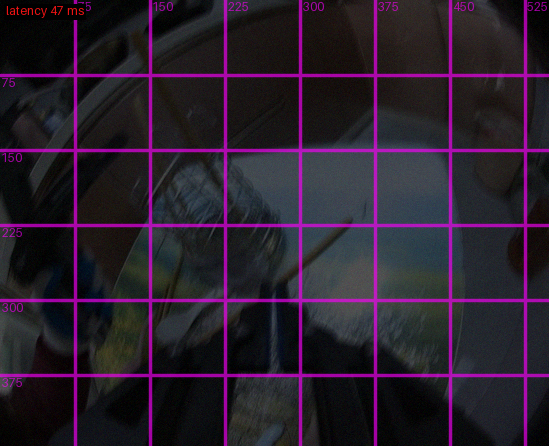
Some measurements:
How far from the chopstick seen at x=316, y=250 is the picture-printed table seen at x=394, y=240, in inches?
~3.5 inches

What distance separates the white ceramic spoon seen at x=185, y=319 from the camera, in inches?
~9.6 inches

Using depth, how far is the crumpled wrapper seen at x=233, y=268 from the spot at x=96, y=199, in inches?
~18.8 inches

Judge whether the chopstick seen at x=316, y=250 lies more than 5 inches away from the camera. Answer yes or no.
yes

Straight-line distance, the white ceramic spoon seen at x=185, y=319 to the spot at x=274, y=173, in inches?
~10.2 inches

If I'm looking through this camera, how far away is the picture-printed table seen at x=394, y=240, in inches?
~7.8 inches

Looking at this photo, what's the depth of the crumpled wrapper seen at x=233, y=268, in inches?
~9.0 inches

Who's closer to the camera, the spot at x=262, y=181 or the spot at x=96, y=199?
the spot at x=262, y=181

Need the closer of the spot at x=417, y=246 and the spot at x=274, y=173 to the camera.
the spot at x=417, y=246

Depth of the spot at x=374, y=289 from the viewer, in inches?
~7.2 inches

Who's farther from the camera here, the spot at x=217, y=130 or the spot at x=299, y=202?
the spot at x=217, y=130

